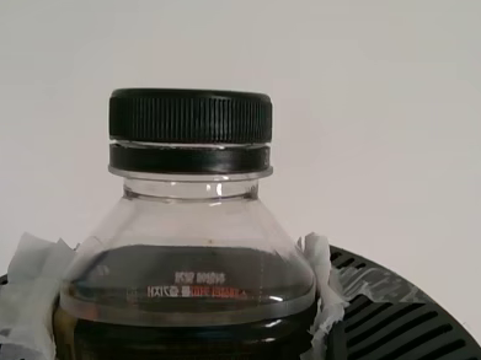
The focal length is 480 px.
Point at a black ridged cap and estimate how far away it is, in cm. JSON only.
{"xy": [202, 119], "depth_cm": 9.6}
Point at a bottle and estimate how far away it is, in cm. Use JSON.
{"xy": [186, 311], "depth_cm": 9.1}
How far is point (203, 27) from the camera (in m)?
0.362
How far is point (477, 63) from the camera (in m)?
0.407
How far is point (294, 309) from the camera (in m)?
0.097
